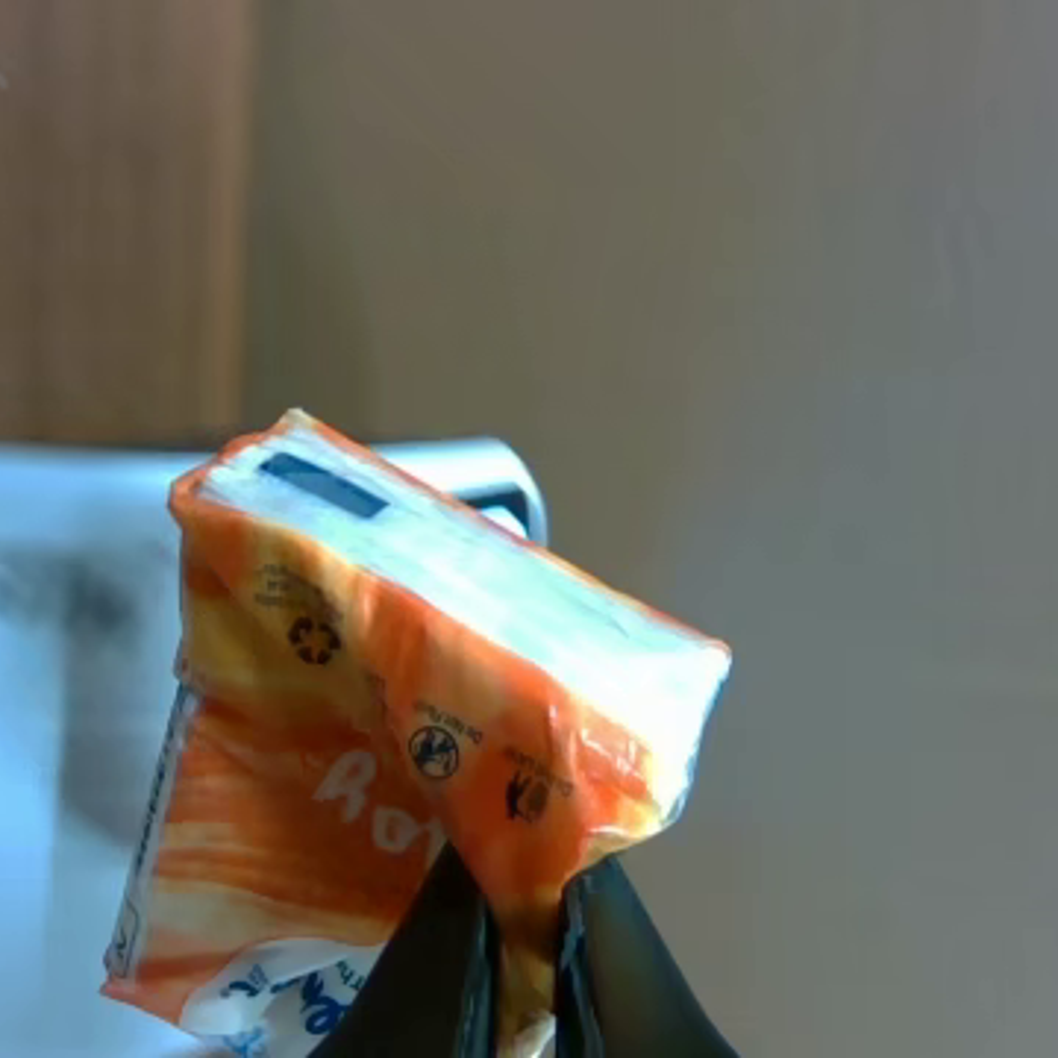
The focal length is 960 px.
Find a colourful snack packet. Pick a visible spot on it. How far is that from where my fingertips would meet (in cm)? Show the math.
Where the fingertips would meet: pixel (524, 876), depth ≈ 9.5 cm
Colourful snack packet: pixel (439, 692), depth ≈ 7.9 cm
Forward = object depth − fingertip depth = 7.9 − 9.5 = -1.6 cm
Right of the fingertips ≈ -0.7 cm
Down from the fingertips ≈ -2.1 cm
Total distance = √(forward² + right² + down²) = √((-1.6)² + (-0.7)² + (-2.1)²) = 2.7 cm
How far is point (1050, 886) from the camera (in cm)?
27.4
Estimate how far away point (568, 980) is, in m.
0.071
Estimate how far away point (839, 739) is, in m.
0.274
